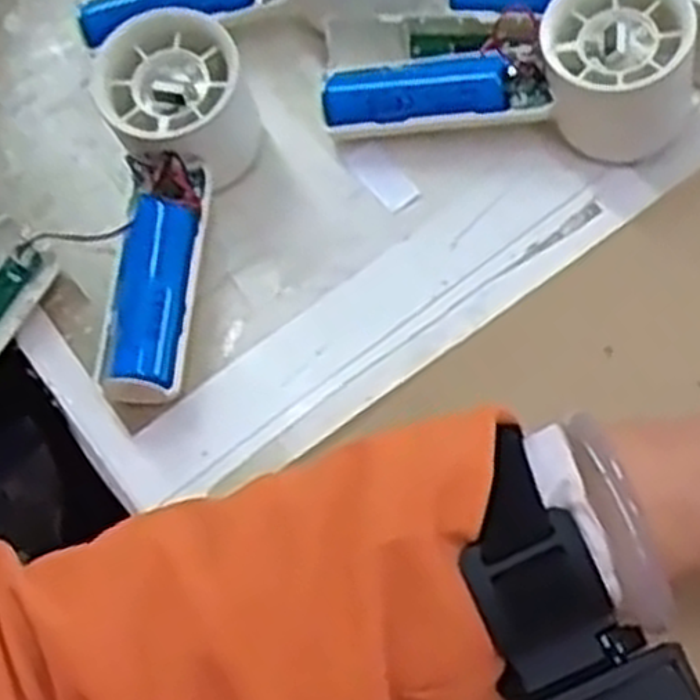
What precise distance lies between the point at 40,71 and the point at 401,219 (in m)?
0.183

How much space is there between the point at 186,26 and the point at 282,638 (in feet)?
0.834

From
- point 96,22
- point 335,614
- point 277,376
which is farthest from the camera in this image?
point 96,22

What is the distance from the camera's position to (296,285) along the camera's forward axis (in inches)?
17.61

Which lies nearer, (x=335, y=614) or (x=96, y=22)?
(x=335, y=614)

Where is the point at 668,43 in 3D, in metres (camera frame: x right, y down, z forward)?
(0.122, -0.118, 0.421)

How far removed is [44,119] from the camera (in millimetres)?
503

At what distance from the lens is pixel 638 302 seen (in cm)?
42.6

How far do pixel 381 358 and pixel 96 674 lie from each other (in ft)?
0.541

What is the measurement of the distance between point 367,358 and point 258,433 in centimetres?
5.1

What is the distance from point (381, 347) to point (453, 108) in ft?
0.336

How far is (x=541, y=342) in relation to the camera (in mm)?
424

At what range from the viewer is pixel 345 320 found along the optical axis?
1.432 ft

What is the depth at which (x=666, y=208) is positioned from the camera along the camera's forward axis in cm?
44.1

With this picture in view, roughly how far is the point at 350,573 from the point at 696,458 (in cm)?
10.4

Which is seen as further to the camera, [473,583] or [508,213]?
[508,213]

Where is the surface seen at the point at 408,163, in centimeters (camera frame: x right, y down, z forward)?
(2.4, -7.7, 45.9)

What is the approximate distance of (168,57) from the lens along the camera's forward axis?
0.435 meters

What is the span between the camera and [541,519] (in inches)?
12.23

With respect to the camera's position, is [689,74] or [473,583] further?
[689,74]

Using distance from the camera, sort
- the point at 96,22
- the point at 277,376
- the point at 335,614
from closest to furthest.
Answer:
the point at 335,614 < the point at 277,376 < the point at 96,22

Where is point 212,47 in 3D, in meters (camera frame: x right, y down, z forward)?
(-0.054, -0.119, 0.443)

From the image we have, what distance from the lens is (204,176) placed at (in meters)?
0.450
